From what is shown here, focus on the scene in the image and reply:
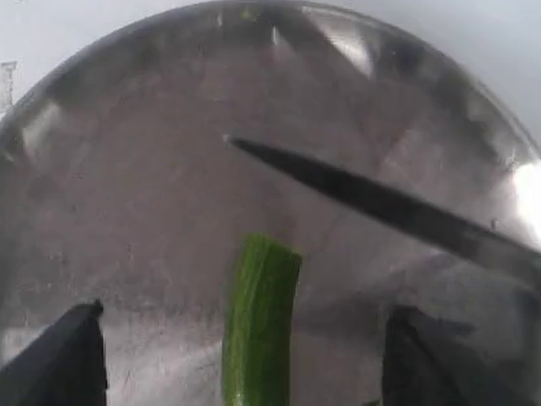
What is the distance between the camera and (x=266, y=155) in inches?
10.51

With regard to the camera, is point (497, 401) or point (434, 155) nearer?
point (497, 401)

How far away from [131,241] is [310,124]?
9.0cm

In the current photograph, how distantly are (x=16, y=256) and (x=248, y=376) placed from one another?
10.0 centimetres

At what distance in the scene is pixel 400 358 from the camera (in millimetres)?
110

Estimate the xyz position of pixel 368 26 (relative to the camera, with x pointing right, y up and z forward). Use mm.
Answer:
(43, 78, 281)

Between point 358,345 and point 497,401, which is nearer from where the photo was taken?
point 497,401

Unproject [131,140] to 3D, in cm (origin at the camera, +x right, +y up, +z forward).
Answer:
(-5.7, 2.6, 25.8)

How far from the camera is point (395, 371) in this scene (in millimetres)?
113

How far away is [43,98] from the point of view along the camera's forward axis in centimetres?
25.3

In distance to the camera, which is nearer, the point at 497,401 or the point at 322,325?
the point at 497,401

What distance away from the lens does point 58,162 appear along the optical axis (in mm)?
250

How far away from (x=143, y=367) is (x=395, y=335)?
0.153 meters

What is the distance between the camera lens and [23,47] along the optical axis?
0.260 m

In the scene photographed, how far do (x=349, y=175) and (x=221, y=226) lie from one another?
59 millimetres

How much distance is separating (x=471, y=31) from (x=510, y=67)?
0.024 m

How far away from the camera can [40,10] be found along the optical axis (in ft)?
0.869

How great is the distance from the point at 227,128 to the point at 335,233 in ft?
0.205

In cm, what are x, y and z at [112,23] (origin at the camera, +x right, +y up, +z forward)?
(-6.8, 7.7, 26.9)

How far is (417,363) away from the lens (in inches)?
3.99

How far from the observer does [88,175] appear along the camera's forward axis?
25.3 centimetres
